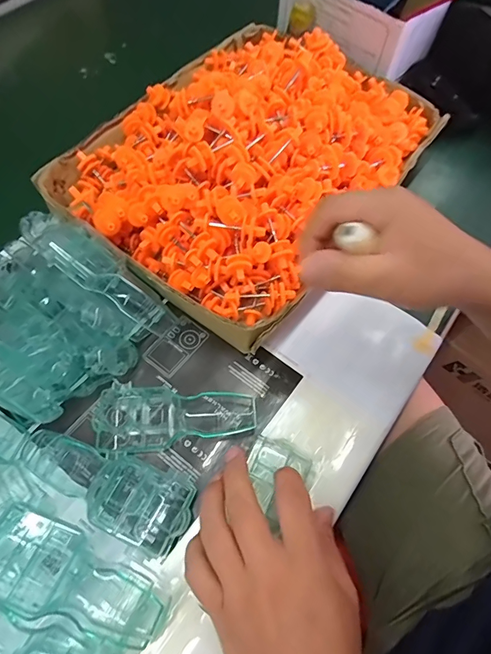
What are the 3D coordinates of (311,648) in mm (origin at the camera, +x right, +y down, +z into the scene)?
(35, 172, 207)

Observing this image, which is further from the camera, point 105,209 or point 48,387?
point 105,209

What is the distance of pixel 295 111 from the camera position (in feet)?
1.203

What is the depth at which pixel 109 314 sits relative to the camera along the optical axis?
0.310 m

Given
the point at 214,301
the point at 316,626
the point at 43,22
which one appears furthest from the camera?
the point at 43,22

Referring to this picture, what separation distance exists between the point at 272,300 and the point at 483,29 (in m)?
0.434

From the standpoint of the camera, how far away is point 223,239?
35.2 cm

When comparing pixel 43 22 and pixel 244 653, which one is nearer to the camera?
pixel 244 653

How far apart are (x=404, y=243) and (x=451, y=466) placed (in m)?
0.305

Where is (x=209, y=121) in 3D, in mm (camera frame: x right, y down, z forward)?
(-34, -195, 379)

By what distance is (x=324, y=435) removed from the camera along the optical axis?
329 millimetres

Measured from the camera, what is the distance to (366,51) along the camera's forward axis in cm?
48.3

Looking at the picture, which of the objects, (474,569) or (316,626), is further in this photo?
(474,569)

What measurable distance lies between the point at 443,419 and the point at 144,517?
1.187ft

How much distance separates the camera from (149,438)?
319 millimetres

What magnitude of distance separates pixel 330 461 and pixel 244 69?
0.405m

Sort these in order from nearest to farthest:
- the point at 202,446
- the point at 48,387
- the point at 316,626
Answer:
the point at 316,626 → the point at 48,387 → the point at 202,446

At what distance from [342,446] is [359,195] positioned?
0.639 feet

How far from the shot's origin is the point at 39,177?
0.379 meters

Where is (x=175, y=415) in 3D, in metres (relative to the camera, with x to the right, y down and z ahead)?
(-0.057, 0.073, 0.323)

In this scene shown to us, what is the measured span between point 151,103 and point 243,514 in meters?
0.418

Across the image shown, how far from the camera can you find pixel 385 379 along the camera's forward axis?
1.286ft

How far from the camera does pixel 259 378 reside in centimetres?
34.5
